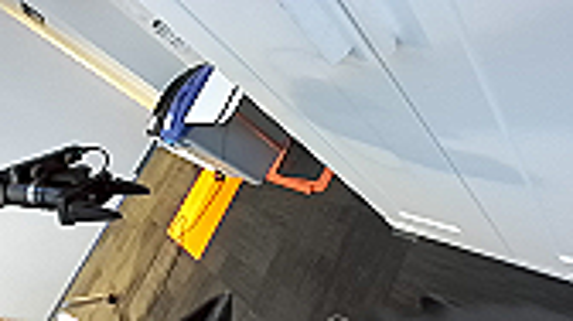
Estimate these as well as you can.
From where the camera sits, does the surface at column 83, row 107 lie nearer than the surface at column 349, row 288? True or false?

False.

Please report the distance between the lens and the surface at column 172, row 100.

1.80 meters.

Can you tell if the surface at column 472, row 42 is more than 0.6 meters away from the camera? True or false?

False.

What is the distance between the surface at column 349, row 288 and the surface at column 257, row 210, measured point to point?

0.74 meters.

